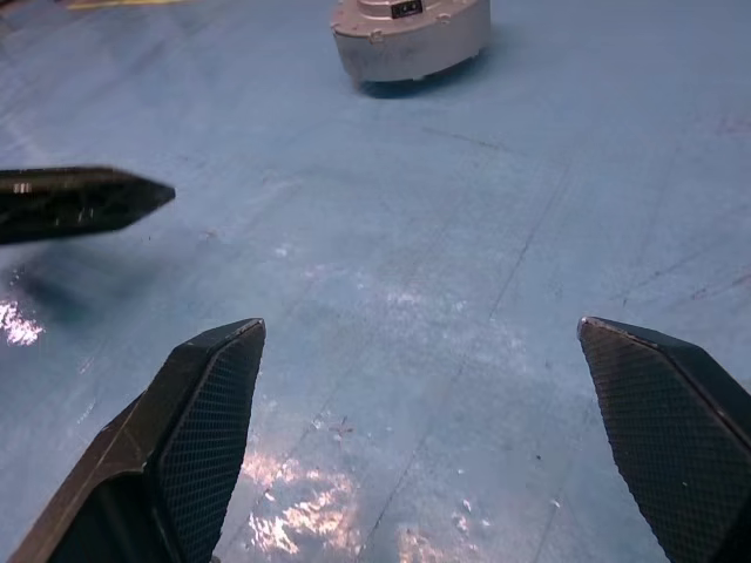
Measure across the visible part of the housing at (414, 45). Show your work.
Actual size ≈ 8.9 cm
Edge pixels: (336, 45), (488, 45)
Size in the image = 488 - 336 = 152 px
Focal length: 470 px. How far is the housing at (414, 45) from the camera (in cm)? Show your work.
Depth = focal length * actual size / size in the image = 470 * 8.9 / 152 = 27.5 cm
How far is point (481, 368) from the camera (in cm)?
14.6
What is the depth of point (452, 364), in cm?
15.0
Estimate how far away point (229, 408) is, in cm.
8.1
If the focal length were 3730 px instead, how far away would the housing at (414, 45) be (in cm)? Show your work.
Depth = focal length * actual size / size in the image = 3730 * 8.9 / 152 = 218.4 cm
